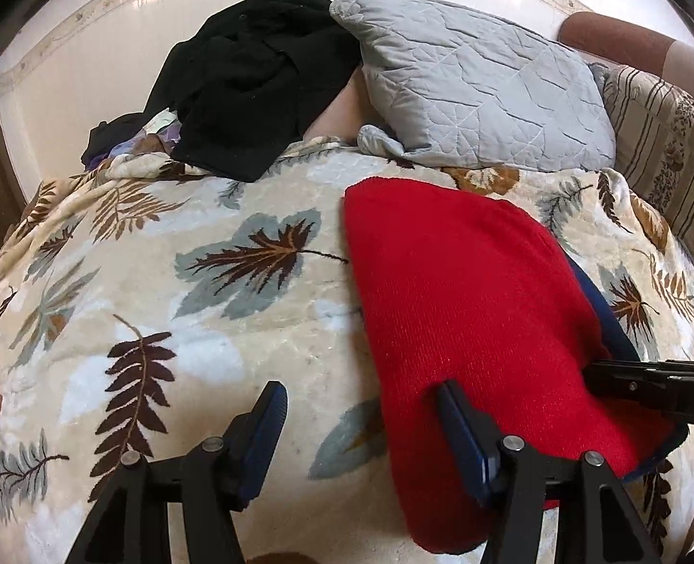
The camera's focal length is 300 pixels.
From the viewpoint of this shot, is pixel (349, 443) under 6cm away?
No
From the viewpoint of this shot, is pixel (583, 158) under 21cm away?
No
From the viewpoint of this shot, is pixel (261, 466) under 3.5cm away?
No
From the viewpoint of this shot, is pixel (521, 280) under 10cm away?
No
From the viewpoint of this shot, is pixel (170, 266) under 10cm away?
No
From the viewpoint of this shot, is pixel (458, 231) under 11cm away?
No
